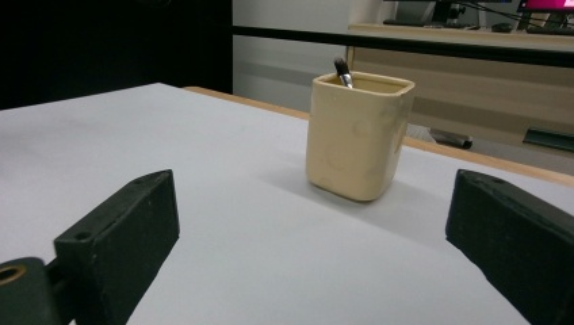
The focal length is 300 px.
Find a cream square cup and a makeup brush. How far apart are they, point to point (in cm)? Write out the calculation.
Cream square cup: at (359, 115), depth: about 24.5 cm
Makeup brush: at (343, 73), depth: about 30.2 cm
Difference across the image: about 5.2 cm
Depth difference = 30.2 - 24.5 = 5.7 cm
Straight-line distance = sqrt(difference across the image^2 + depth difference^2) = sqrt(5.2^2 + 5.7^2) = 7.7 cm
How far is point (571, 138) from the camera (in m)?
1.086
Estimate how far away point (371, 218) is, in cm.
26.4
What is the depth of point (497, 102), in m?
1.177
